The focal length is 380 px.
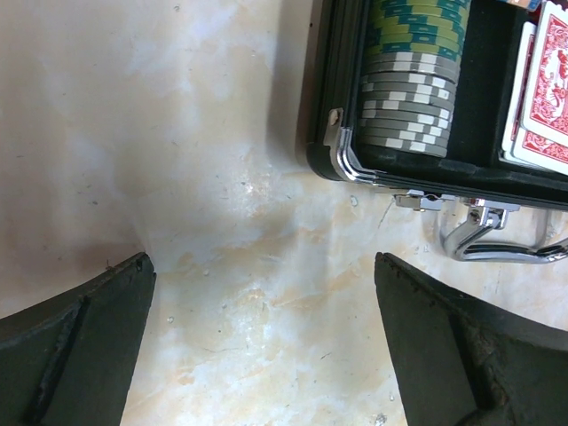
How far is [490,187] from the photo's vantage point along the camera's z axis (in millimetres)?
190

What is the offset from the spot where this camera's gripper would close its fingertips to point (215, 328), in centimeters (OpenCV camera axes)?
(-2.2, 3.2, 1.9)

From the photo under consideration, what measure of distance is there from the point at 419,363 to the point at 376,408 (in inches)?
5.14

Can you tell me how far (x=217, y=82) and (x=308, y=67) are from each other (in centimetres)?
4.3

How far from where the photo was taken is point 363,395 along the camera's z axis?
8.37 inches

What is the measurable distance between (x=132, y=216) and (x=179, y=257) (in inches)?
1.01

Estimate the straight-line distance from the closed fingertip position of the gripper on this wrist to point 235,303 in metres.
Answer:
0.033

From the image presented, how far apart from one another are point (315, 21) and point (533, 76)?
0.370 feet

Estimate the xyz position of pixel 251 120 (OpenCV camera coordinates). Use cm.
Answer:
(-1.4, -4.0, 16.3)

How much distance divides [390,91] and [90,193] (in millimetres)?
119

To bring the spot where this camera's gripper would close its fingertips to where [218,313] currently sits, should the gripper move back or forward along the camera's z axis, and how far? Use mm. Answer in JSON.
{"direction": "forward", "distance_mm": 19}

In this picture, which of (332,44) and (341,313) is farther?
(341,313)

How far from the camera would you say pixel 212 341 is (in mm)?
168

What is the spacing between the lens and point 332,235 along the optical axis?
18.9 cm

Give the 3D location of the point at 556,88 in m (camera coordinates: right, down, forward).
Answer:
(0.140, -0.064, 0.204)

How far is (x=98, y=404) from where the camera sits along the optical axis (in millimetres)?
97

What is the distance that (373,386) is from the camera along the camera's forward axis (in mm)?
215

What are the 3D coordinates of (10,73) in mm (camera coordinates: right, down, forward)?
(-92, -47, 122)

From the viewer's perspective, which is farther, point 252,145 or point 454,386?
point 252,145

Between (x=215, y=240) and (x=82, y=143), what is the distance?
6.4cm

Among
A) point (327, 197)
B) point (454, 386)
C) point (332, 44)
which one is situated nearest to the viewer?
point (454, 386)

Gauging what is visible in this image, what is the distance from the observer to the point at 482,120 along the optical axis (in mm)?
195

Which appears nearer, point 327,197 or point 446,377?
point 446,377

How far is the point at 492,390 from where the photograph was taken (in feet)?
0.246

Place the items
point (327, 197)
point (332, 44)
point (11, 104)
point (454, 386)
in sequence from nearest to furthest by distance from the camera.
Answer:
point (454, 386)
point (11, 104)
point (332, 44)
point (327, 197)

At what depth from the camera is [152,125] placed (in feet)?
0.475

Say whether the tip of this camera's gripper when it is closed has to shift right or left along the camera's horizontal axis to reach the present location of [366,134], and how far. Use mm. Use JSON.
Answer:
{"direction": "right", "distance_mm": 40}
